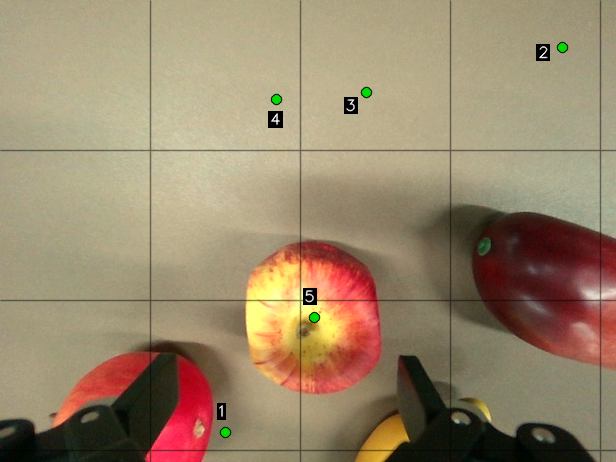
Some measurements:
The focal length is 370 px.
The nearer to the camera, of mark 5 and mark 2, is mark 5.
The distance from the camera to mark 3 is 20.8 centimetres.
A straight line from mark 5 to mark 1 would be 13.1 centimetres long.
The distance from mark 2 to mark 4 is 15.8 centimetres.
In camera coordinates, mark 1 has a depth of 24.1 centimetres.
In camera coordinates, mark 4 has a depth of 21.1 centimetres.
